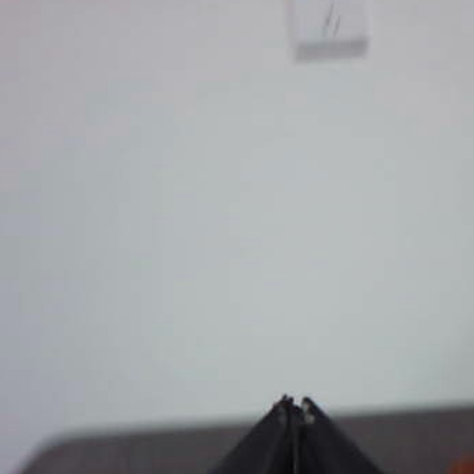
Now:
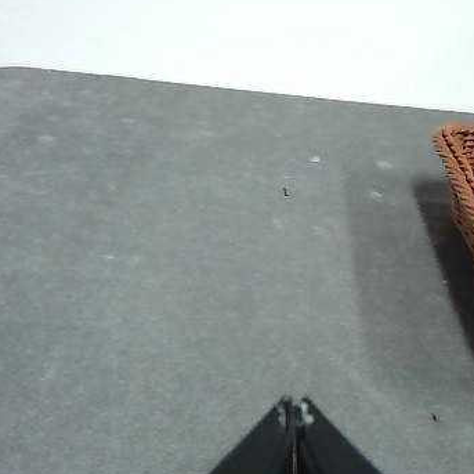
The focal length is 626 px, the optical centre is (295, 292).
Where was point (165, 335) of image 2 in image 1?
out of view
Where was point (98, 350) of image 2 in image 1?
out of view
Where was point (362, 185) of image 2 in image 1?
out of view
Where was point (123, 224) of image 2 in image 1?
out of view
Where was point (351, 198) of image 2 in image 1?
out of view
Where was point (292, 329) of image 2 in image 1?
out of view
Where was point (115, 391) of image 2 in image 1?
out of view
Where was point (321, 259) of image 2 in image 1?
out of view
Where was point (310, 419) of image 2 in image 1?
on the gripper
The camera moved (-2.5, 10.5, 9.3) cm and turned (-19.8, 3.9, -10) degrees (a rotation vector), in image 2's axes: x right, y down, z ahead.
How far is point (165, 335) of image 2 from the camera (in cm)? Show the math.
Match in image 1: out of view, so can't triangulate
Estimated depth ~ 33.3 cm
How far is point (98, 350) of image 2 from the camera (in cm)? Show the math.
Match in image 1: out of view, so can't triangulate
Estimated depth ~ 31.7 cm
